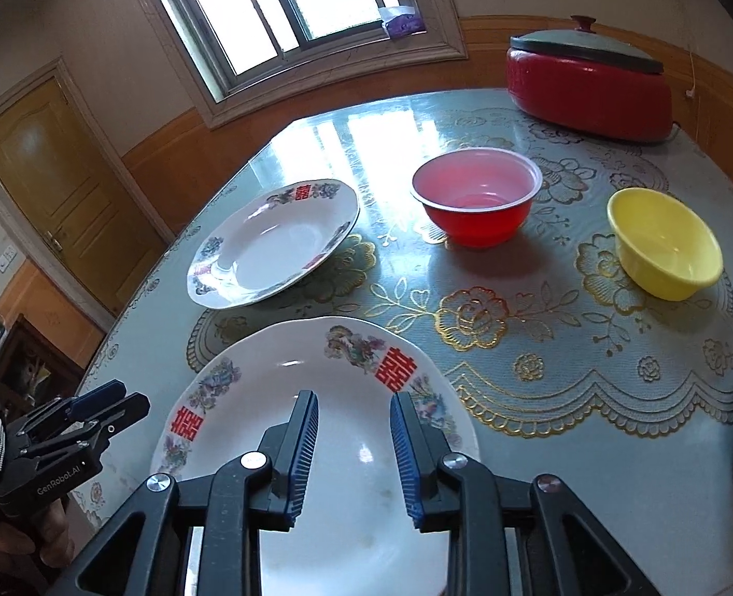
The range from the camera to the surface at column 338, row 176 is 44.3 cm.
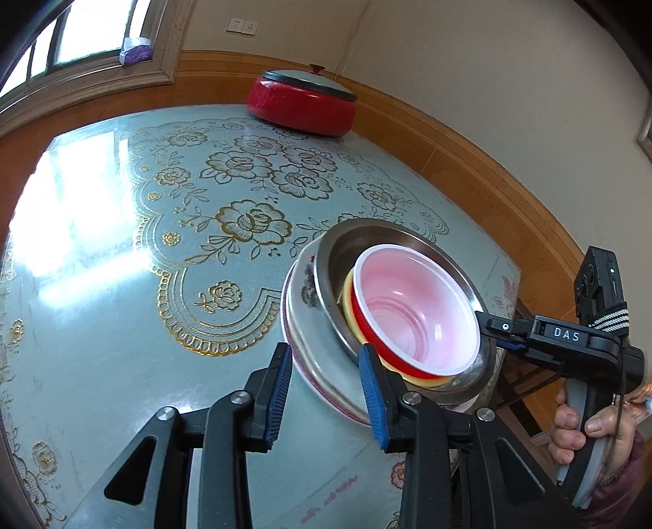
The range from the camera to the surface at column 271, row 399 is 7.7 cm.
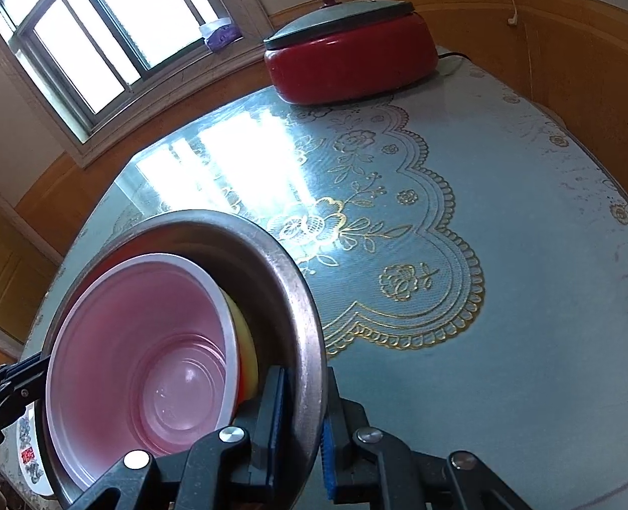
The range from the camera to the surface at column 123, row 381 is 14.1 cm.
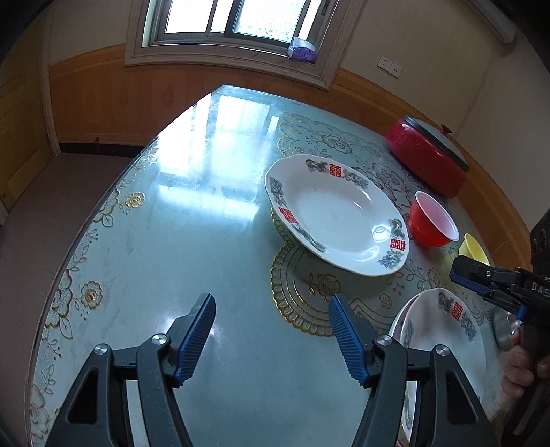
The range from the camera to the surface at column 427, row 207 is 34.2 cm.
